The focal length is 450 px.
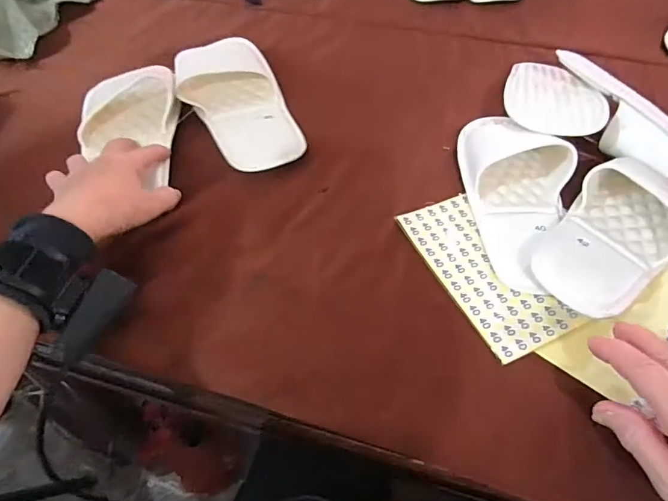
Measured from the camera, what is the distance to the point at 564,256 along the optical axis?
37.4 cm

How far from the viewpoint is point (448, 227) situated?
43.2 cm

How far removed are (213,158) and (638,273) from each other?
0.42m

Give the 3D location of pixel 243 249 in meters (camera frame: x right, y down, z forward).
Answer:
(-0.083, -0.001, 0.418)

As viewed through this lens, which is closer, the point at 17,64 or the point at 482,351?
the point at 482,351

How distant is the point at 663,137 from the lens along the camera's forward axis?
0.42 m

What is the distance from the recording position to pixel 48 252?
12.70 inches

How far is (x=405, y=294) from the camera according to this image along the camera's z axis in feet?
1.26

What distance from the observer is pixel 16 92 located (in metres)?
0.58

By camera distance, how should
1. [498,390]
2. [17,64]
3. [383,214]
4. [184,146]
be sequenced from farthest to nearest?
[17,64] > [184,146] > [383,214] > [498,390]

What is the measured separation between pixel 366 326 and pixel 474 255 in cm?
12.5

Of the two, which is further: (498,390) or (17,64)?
(17,64)

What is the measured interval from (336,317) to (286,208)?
137 mm

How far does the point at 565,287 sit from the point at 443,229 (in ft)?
0.40

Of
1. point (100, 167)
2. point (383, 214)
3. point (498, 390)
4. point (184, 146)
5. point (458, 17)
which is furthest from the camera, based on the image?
point (458, 17)

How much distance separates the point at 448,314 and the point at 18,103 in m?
0.57

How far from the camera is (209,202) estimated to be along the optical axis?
0.46m

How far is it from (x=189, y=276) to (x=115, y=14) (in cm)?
56.0

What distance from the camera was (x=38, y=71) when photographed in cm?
61.0

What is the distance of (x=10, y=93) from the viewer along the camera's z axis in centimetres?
58.6

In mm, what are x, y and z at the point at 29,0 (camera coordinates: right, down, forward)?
(-490, -404, 744)

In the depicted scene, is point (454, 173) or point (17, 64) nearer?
point (454, 173)

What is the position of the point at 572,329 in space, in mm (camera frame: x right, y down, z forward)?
(194, 64, 358)
